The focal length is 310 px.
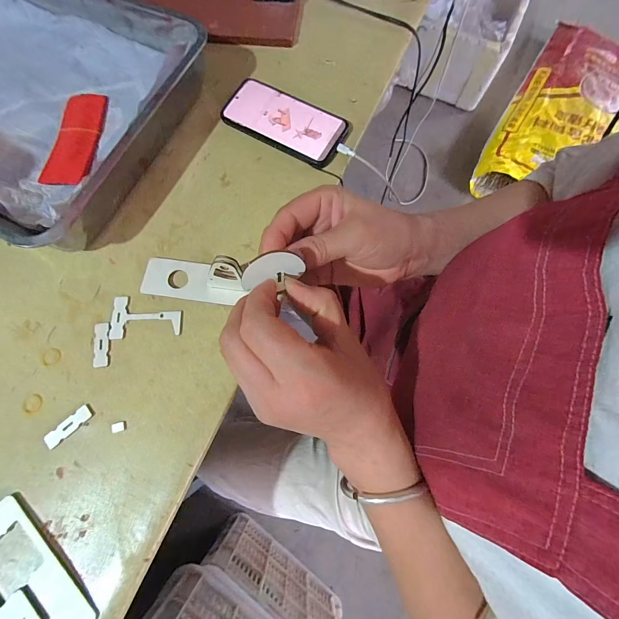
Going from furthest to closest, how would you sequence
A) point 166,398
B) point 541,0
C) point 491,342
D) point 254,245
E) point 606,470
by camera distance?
point 541,0 > point 254,245 > point 166,398 > point 491,342 > point 606,470

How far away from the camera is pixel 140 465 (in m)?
0.32

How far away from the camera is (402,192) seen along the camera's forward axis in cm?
121.8

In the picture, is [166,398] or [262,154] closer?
[166,398]

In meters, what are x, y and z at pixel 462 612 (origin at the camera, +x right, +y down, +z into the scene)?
(0.101, 0.201, 0.209)

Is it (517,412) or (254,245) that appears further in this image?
(254,245)

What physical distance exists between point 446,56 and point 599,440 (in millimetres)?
1525

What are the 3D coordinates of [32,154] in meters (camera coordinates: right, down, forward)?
(-0.362, -0.202, 0.411)

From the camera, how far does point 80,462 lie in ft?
1.05

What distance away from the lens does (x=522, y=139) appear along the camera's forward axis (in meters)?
1.20

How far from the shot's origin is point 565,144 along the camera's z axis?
3.849 ft

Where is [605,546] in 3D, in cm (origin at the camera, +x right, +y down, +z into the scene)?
(12.6, 10.0, 13.3)

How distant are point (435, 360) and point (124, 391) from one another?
1.025 feet

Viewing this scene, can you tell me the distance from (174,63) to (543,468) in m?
0.51

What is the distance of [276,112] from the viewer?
0.42 m

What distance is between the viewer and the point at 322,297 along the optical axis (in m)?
0.20

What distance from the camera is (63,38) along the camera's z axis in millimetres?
451

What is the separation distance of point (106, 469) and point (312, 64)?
0.57 m

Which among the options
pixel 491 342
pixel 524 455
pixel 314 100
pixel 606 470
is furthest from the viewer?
pixel 314 100

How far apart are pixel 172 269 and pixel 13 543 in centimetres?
30.3

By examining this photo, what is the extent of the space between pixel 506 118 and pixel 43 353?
1629mm

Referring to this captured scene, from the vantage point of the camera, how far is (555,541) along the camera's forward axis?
0.486 ft

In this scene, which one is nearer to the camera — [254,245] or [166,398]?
[166,398]
